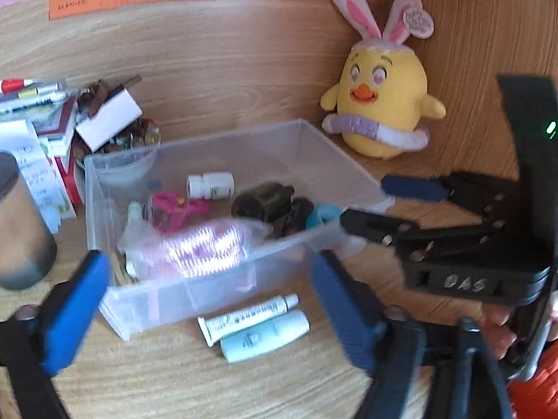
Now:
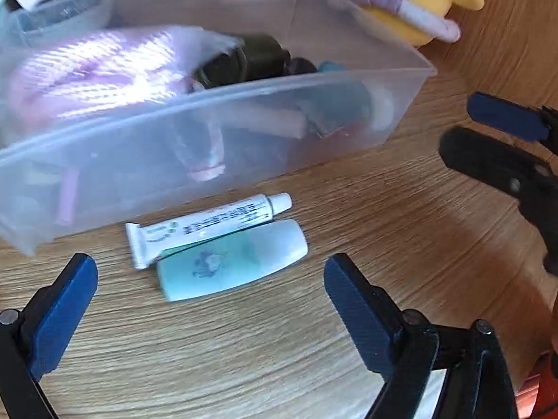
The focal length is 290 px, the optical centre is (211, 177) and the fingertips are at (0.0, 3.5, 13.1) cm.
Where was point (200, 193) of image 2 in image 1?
[240, 297]
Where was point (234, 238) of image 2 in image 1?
[266, 324]
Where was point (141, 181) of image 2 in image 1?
[209, 294]
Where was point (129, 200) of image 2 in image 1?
[196, 304]
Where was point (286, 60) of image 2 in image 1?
[292, 196]
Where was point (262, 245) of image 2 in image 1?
[282, 327]
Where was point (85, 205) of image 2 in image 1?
[166, 308]
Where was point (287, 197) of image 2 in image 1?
[295, 296]
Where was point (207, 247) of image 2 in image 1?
[250, 330]
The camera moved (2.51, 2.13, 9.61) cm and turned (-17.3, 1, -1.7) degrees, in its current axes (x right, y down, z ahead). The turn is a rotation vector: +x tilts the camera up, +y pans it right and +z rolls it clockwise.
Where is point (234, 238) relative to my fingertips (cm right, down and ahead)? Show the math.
In image 1: (266, 324)
Lens distortion: too large to triangulate
Depth by eye ~ 13.4 cm
Right of the camera = (x - centre x) * depth / focal length = (234 - 211) * 13.4 / 290 = 1.1 cm
Down from the camera = (y - centre y) * depth / focal length = (238 - 177) * 13.4 / 290 = 2.8 cm
From the fingertips = (right, down, depth) - fingertips = (1.1, 2.8, 13.4) - (0.0, 3.5, 13.1) = (1.1, -0.7, 0.3) cm
Between the fingers? yes
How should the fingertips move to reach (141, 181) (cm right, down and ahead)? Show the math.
In image 1: (209, 294)
Lens distortion: small
With the camera's turn undone = (209, 294) rotated by (17.3, -1, 1.7) degrees = (202, 201)
Disparity in x = 202 - 141 = 61 px
Pixels from centre = 202 - 211 = -9 px
Depth = (focal length * move right - pixels from centre * move ahead) / disparity = (290 * 2.51 - (-9) * 9.61) / 61 = (727.9 - (-86.49)) / 61 = 814.39 / 61 = 13.4 cm
Right of the camera = (x - centre x) * depth / focal length = (141 - 211) * 13.4 / 290 = -3.2 cm
Down from the camera = (y - centre y) * depth / focal length = (181 - 177) * 13.4 / 290 = 0.2 cm
From the fingertips = (right, down, depth) - fingertips = (-3.2, 0.2, 13.4) - (0.0, 3.5, 13.1) = (-3.2, -3.3, 0.3) cm
Between the fingers? no
